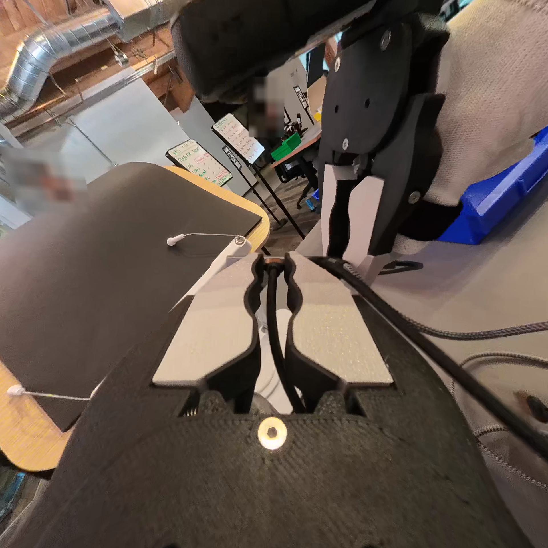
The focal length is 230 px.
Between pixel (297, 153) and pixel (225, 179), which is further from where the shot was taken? pixel (297, 153)
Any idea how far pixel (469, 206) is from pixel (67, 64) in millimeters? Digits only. 4438
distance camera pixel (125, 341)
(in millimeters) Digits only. 226
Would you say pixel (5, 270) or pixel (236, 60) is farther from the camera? pixel (5, 270)
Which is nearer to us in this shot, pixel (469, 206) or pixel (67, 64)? pixel (469, 206)
